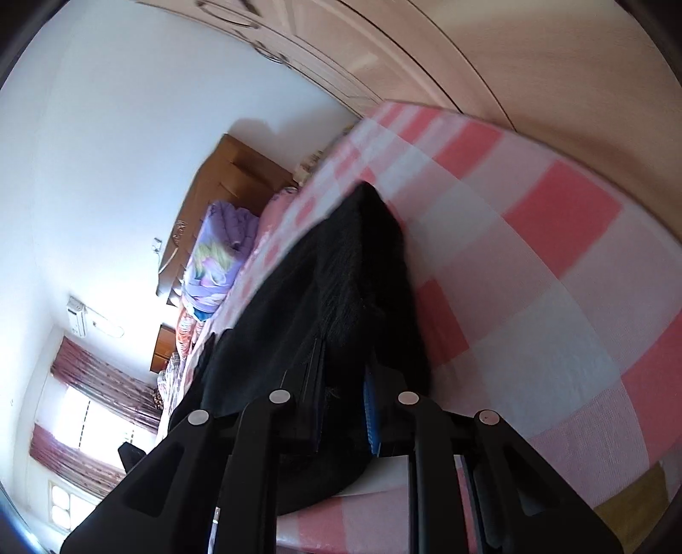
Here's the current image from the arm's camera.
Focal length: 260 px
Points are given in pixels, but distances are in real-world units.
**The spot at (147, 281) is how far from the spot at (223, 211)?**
1.59m

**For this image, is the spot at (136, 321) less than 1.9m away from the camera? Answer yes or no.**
no

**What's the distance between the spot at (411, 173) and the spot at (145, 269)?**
2.81m

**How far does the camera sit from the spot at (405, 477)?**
0.11m

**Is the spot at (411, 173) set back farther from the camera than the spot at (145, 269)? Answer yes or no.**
no

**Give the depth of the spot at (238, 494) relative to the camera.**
0.04m

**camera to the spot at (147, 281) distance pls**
2.23m

